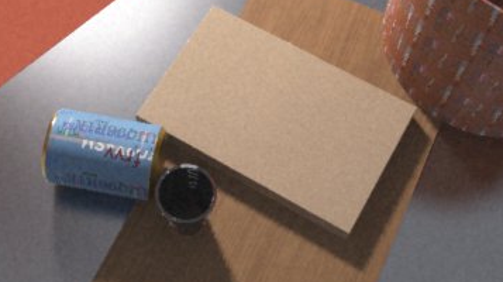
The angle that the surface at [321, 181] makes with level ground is 0°.
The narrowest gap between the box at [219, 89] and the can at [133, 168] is 0.8 cm.
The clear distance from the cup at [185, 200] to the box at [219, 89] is 3.8 cm.
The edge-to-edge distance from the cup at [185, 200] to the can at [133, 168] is 0.7 cm.
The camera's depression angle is 66°.
